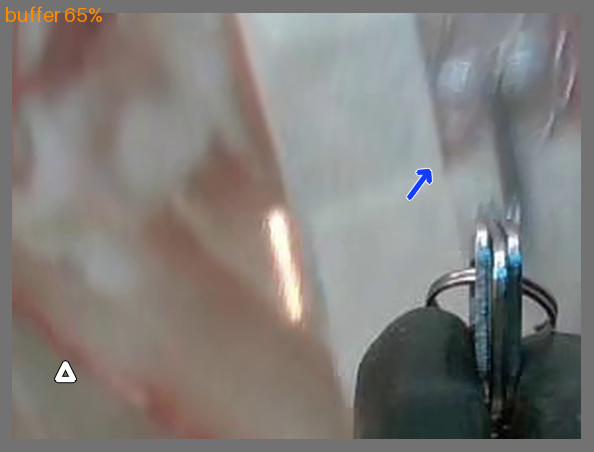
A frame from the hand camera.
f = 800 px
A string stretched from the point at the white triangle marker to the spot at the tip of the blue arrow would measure 12.2 cm.
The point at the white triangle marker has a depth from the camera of 21.2 cm.
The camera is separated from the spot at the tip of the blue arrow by 13.2 cm.
